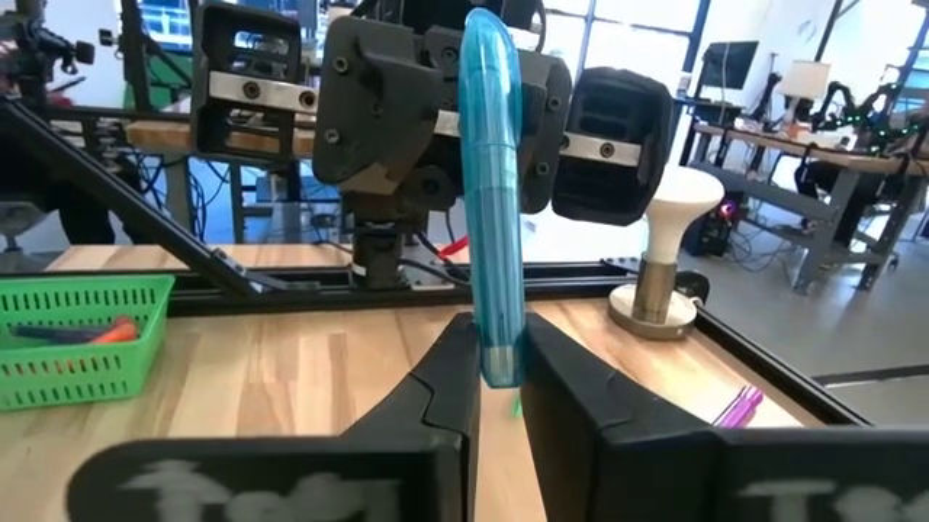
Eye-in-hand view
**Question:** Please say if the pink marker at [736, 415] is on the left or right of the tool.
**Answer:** Confirmed: right.

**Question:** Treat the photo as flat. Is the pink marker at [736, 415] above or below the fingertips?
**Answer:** The pink marker at [736, 415] appears below the fingertips in the photo.

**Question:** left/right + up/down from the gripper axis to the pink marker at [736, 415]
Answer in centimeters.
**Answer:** The sideways and vertical offset from the gripper's axis to the pink marker at [736, 415] is 22.0 cm to the right and 20.8 cm down.

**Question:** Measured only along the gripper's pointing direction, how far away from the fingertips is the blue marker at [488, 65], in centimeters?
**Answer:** 1.0 cm more.

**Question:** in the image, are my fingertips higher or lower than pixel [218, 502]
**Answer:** The fingertips are higher in the image.

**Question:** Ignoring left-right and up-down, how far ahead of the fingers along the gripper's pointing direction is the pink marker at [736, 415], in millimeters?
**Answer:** I'd say 228 mm.

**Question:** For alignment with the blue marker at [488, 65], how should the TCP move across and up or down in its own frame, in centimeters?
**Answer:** Move 0.5 cm to the left and 5.8 cm up.

